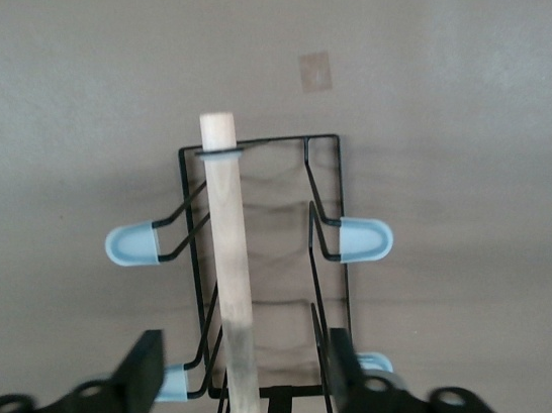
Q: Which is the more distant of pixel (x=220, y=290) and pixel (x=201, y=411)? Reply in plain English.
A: Pixel (x=201, y=411) is farther.
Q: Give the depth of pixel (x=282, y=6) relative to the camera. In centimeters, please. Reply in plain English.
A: Approximately 30.2 centimeters.
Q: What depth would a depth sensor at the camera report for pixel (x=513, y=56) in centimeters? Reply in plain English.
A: Roughly 30.1 centimeters from the viewpoint.
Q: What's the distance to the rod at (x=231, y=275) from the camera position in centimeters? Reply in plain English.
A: Looks like 15.4 centimeters.
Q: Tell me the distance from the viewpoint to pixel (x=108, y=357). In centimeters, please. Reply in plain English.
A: Its depth is about 36.4 centimeters.
